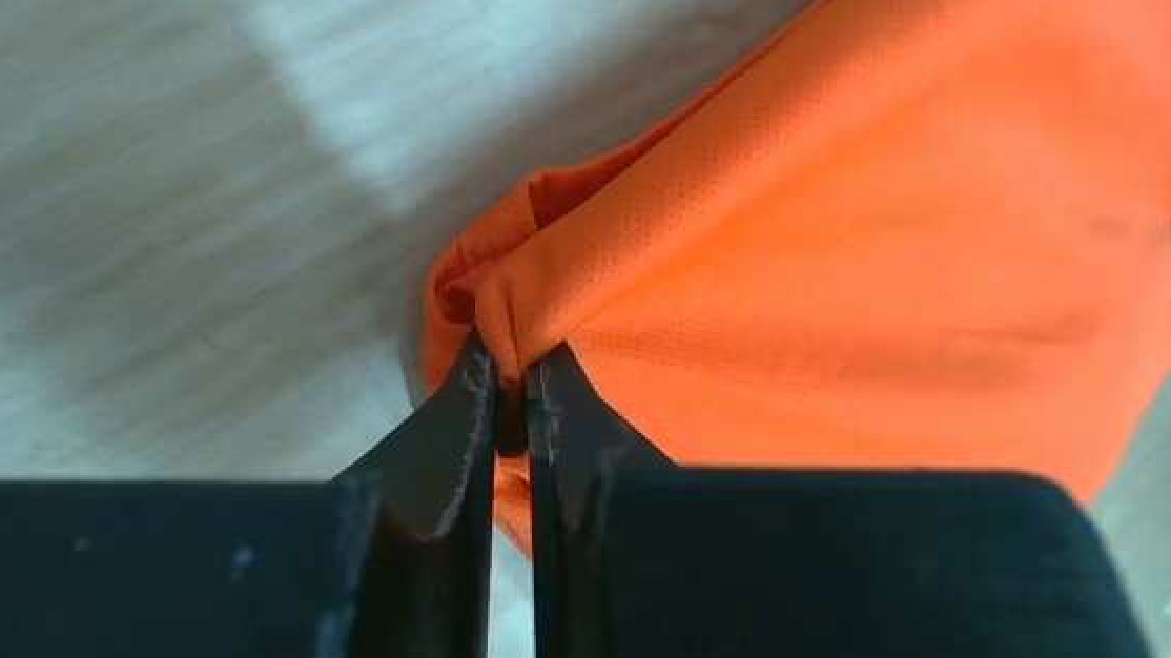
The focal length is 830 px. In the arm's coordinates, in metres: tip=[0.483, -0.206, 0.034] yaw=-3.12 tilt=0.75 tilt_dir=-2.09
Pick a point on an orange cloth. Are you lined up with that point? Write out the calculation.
Orange cloth: pixel (896, 251)
Spot straight below the gripper: (480, 307)
Offset right in the image ≈ 0.086 m
Offset up in the image ≈ 0.008 m
Image right, in the arm's axes = (cos(yaw), sin(yaw)) = (cos(-3.12), sin(-3.12)) = (-1.000, -0.022)
Image up, in the arm's axes = (-sin(yaw), cos(yaw)) = (0.022, -1.000)
Move = offset right * image right + offset up * image up = 0.086 * (-1.000, -0.022) + 0.008 * (0.022, -1.000) = (-0.086, -0.010) m
Target = tip + move = (0.483, -0.206) + (-0.086, -0.010) = (0.397, -0.216) m
Length of the move = sqrt((-0.086)^2 + (-0.010)^2) = 0.087 m
Lined up (within 0.02 m)? 0.087 >= 0.02, so no
